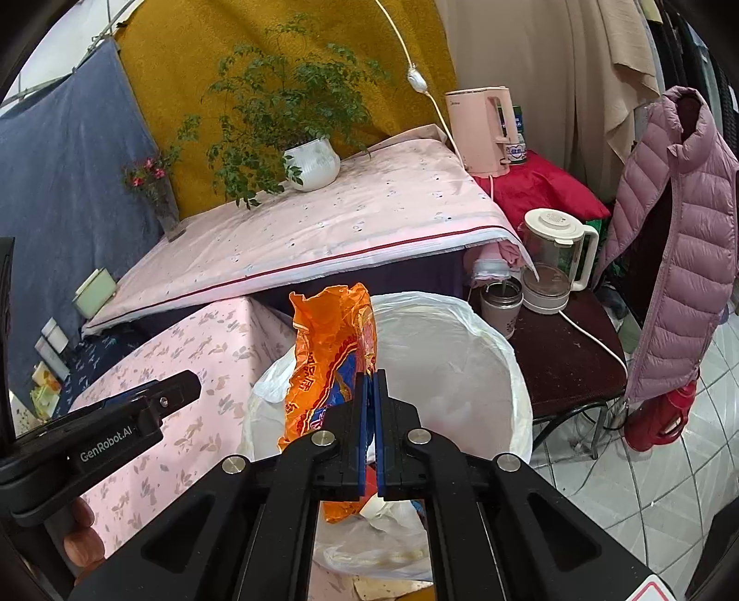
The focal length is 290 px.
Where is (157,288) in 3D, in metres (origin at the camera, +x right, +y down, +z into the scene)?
(-0.511, -0.054, 0.543)

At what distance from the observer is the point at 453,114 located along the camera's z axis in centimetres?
58.6

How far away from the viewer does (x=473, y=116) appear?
21.93 inches

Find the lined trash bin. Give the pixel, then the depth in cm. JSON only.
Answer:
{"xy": [462, 351], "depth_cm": 28.2}

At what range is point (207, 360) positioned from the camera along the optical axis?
0.356m

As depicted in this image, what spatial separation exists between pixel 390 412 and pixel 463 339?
196mm

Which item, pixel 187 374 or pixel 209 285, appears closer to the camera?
pixel 187 374

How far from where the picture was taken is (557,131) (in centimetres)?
70.4

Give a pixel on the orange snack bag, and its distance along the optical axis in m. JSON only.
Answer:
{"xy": [330, 351], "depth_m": 0.138}

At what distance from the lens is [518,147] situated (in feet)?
2.173

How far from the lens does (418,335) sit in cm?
31.3

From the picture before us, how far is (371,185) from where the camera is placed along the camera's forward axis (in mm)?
624

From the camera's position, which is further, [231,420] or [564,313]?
[564,313]

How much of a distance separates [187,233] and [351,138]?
0.756 metres

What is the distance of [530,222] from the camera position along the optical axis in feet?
1.677

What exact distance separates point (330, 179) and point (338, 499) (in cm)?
80.4

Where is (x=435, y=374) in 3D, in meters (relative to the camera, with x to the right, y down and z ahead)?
(0.078, 0.078, 0.339)

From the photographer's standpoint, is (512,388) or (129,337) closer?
(512,388)

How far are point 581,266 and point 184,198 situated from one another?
5.037 ft
